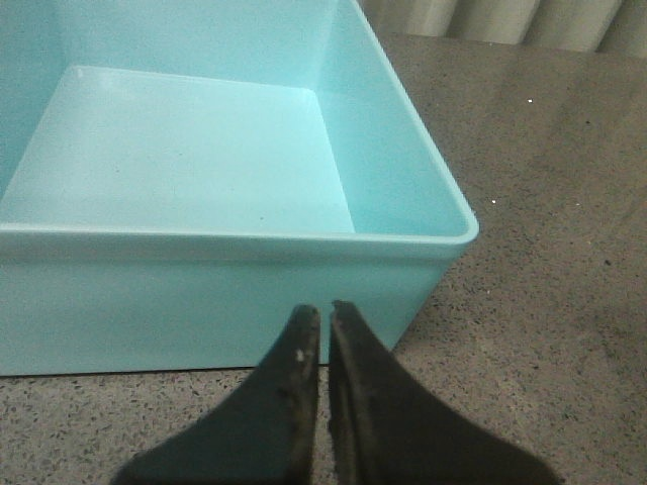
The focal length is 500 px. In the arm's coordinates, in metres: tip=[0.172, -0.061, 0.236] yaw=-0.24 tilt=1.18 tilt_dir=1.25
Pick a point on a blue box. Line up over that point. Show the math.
Blue box: pixel (220, 164)
Going straight down, the gripper lands: below the picture
Gap right in the picture ≈ -0.045 m
Gap up in the picture ≈ 0.228 m
Picture right, in the arm's axes = (cos(yaw), sin(yaw)) = (cos(-0.24), sin(-0.24)) = (0.971, -0.238)
Picture up, in the arm's axes = (-sin(yaw), cos(yaw)) = (0.238, 0.971)
Move = gap right × picture right + gap up × picture up = -0.045 × (0.971, -0.238) + 0.228 × (0.238, 0.971) = (0.011, 0.232) m
Target = tip + move = (0.172, -0.061) + (0.011, 0.232) = (0.183, 0.171) m
Length of the move = √(0.011² + 0.232²) = 0.232 m
Lined up to begin with (within 0.02 m)? 0.232 ≥ 0.02, so no
